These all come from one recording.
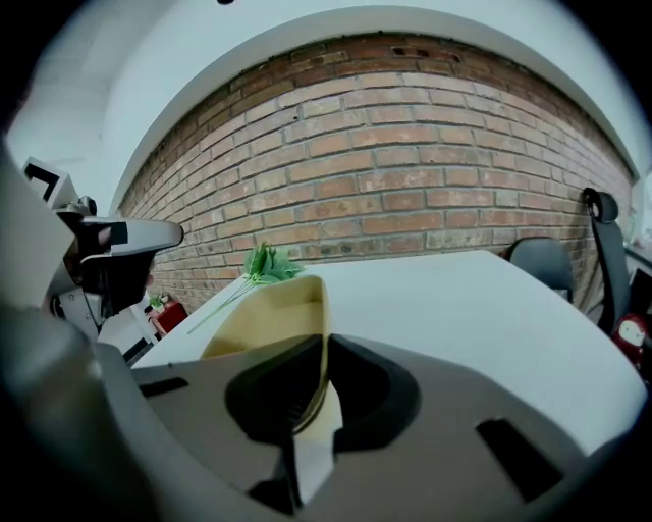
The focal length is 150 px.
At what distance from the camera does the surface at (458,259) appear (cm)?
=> 33.7cm
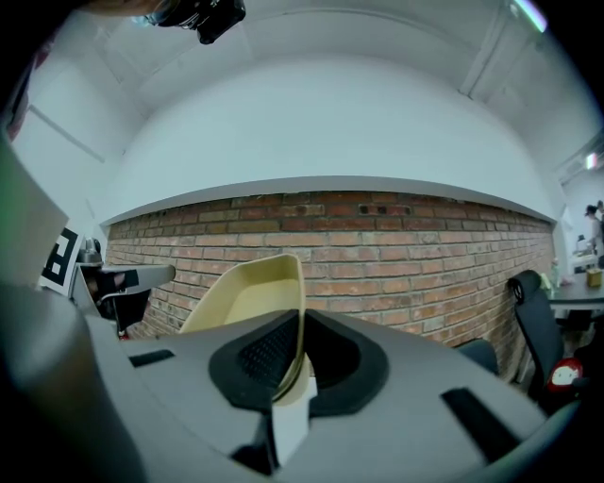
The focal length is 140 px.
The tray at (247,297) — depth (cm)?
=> 17.7cm
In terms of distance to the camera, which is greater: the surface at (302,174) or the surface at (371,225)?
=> the surface at (371,225)
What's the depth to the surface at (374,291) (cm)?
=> 44.4cm
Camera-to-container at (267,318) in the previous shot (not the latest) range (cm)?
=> 18.2cm
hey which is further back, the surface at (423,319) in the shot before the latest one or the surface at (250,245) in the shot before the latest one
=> the surface at (250,245) in the shot before the latest one
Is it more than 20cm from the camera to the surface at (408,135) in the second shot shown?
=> yep
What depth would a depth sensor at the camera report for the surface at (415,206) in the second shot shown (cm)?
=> 48.8cm
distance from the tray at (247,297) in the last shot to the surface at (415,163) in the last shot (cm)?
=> 62.4cm
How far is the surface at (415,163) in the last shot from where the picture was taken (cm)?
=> 38.6cm
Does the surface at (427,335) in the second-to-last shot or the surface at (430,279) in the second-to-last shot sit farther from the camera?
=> the surface at (430,279) in the second-to-last shot
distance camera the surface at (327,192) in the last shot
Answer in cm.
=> 53.9cm
